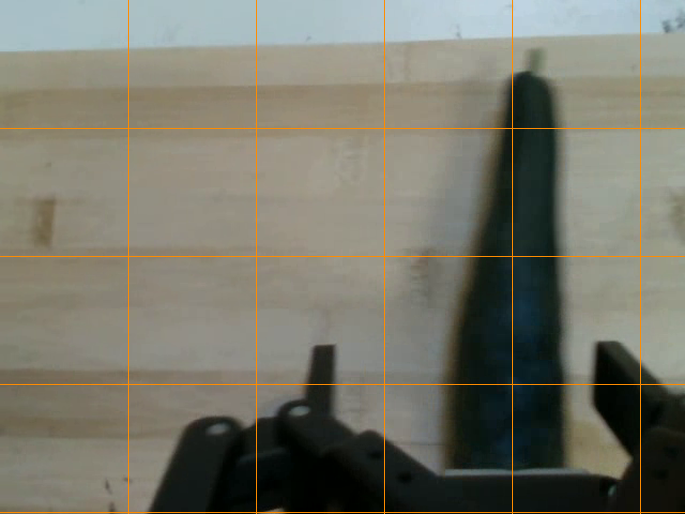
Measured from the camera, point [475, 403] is 0.221 m away.
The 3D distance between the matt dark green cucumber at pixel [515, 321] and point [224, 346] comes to 0.109 m.
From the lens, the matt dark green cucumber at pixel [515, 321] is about 0.226 m away.
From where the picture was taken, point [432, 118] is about 0.274 m away.
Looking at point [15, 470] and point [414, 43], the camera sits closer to point [15, 470].
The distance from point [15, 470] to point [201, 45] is 0.197 m.
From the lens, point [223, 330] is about 0.252 m away.
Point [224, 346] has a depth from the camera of 0.250 m.
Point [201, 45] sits 0.306 m from the camera.
